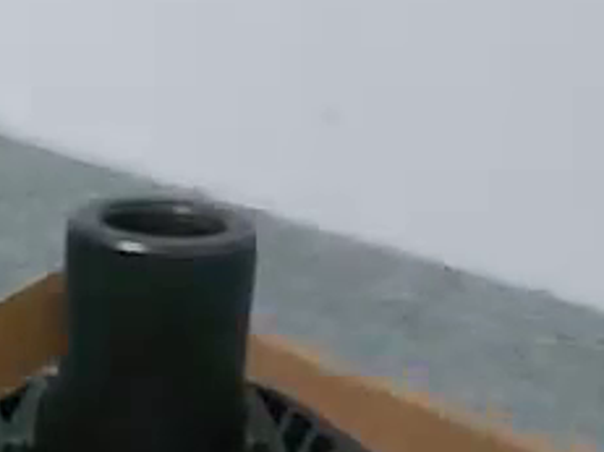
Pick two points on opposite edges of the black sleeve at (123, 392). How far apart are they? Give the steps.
Actual span ≈ 1.9 cm
Edge pixels: (48, 386), (243, 403)
Apparent span = √((243 - 48)² + (403 - 386)²) = 196 px
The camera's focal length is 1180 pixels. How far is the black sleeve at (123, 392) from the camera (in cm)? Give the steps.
Depth = focal length · actual span / apparent span = 1180 · 1.9 / 196 = 11.4 cm
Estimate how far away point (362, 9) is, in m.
0.418
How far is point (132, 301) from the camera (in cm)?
10.4
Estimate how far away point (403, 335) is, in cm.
38.2
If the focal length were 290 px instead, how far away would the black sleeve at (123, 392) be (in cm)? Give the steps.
Depth = focal length · actual span / apparent span = 290 · 1.9 / 196 = 2.8 cm
